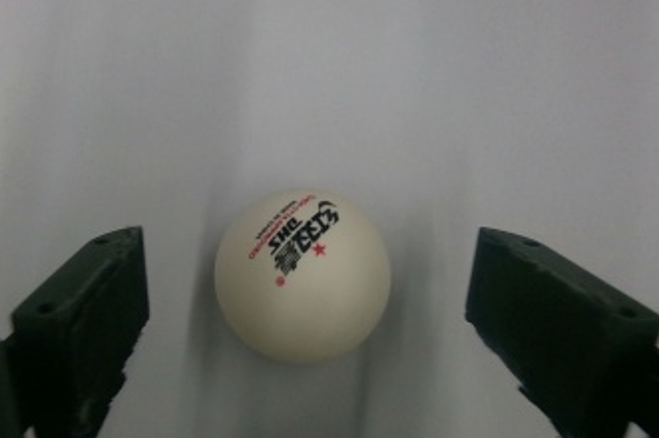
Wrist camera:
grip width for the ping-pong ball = 3.8 centimeters.
